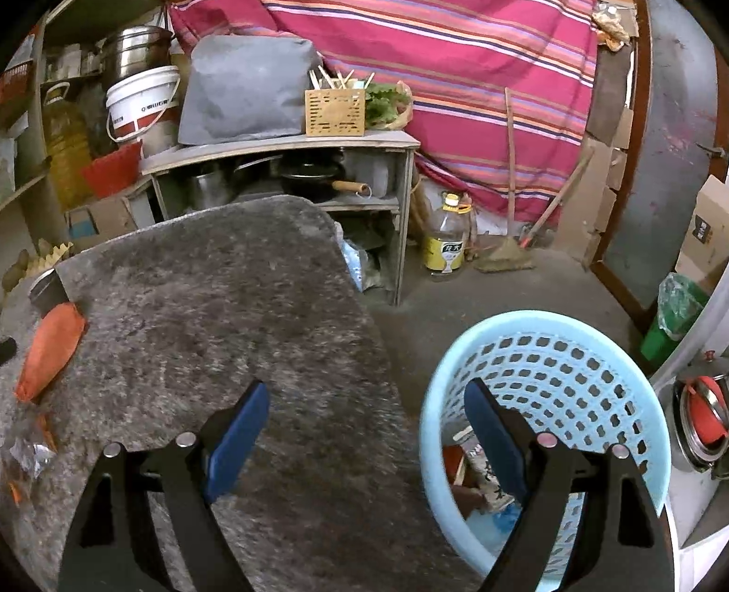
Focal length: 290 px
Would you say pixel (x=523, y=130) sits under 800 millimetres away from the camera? No
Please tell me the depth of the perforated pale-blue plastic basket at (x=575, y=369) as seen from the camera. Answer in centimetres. 24.6 centimetres
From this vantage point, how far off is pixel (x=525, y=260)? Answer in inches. 47.3 inches
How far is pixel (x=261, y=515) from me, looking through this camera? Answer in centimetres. 12.0 centimetres
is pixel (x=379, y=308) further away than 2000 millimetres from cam No
